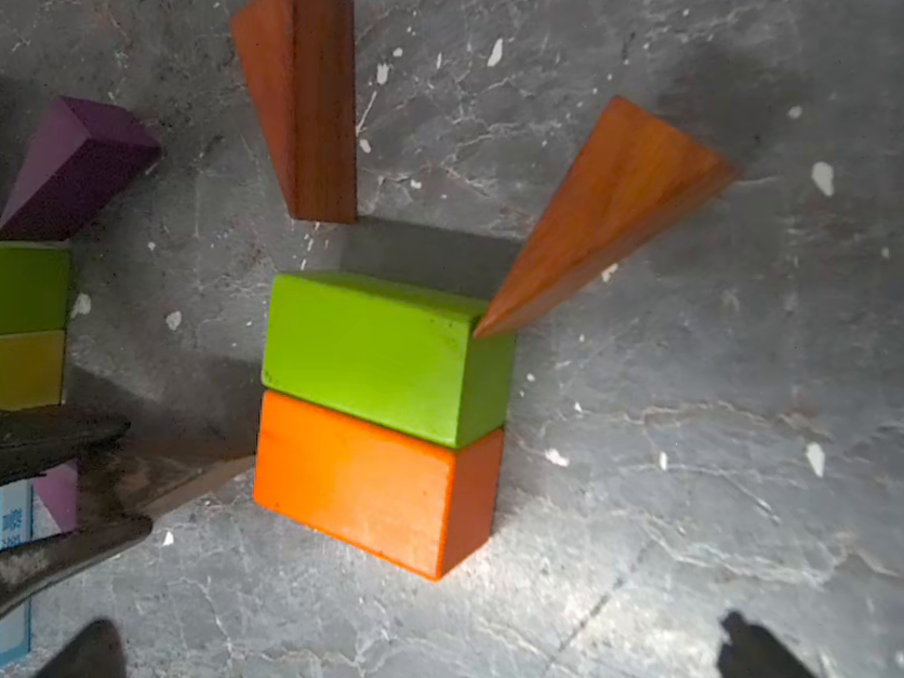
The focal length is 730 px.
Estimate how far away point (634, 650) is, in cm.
17.7
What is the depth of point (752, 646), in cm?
8.6
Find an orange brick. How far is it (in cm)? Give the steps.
Pixel: (382, 489)
Endpoints: (257, 470), (494, 509)
Size in the image = √((494 - 257)² + (509 - 470)²) = 240 px
Real size ≈ 6.4 cm
Depth = focal length · real size / size in the image = 730 · 6.4 / 240 = 19.5 cm
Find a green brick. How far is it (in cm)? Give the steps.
Pixel: (375, 349)
Endpoints: (267, 331), (510, 384)
Size in the image = √((510 - 267)² + (384 - 331)²) = 249 px
Real size ≈ 6.6 cm
Depth = focal length · real size / size in the image = 730 · 6.6 / 249 = 19.3 cm
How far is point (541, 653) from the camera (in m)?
0.189
